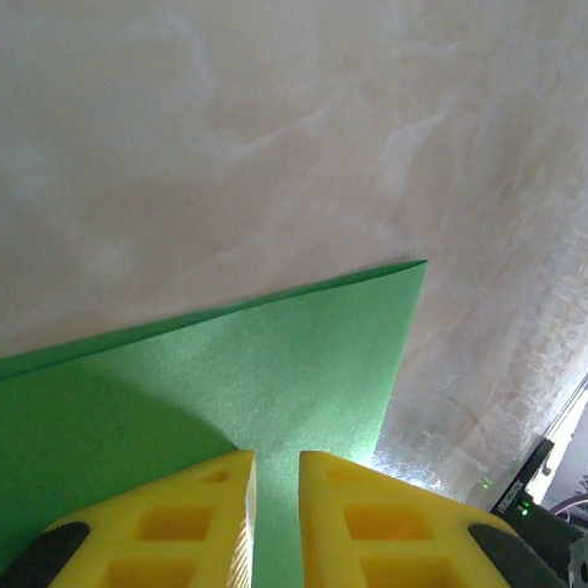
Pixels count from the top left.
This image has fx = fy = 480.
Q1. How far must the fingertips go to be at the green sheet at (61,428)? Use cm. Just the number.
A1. 4.7

